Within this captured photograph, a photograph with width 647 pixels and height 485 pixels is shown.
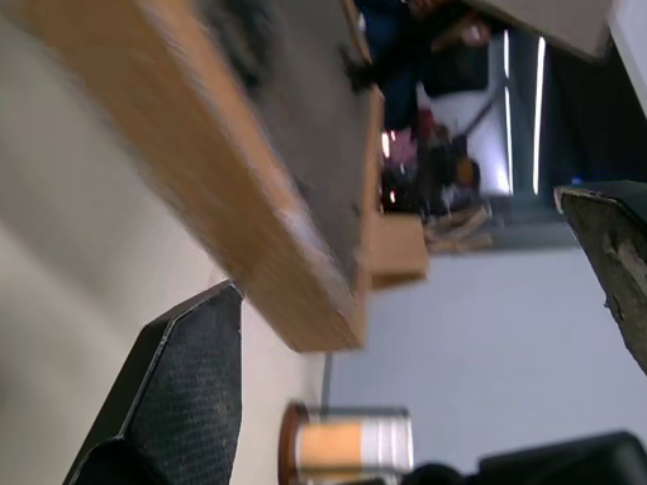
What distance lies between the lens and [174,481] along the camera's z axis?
7.5 centimetres

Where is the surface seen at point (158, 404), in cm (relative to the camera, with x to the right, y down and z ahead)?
(-2.4, 2.4, 7.3)

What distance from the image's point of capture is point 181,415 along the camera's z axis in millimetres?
78

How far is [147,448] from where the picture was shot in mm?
69

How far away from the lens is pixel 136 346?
8.1 centimetres

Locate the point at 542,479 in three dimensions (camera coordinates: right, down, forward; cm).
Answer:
(2.1, 2.2, 4.7)

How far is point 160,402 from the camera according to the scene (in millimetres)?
73

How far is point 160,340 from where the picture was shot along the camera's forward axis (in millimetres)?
79

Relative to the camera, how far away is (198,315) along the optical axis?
0.091m

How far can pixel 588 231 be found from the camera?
0.297 feet

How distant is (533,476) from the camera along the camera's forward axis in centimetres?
4.9
